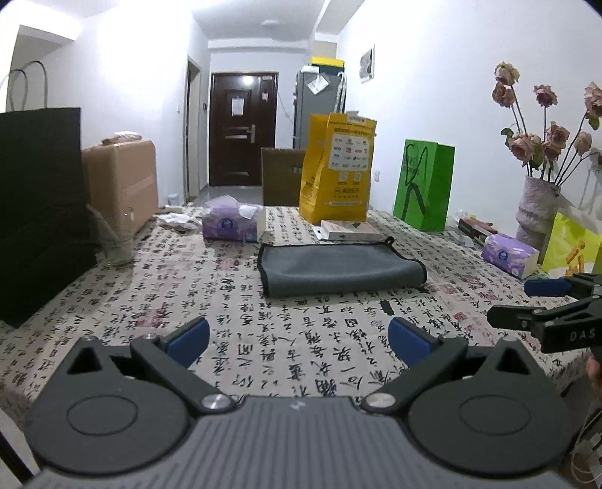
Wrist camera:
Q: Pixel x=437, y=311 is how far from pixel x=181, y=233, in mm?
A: ~590 millimeters
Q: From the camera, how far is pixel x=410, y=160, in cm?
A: Looks like 81 centimeters.
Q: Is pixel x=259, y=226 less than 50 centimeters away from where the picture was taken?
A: No.
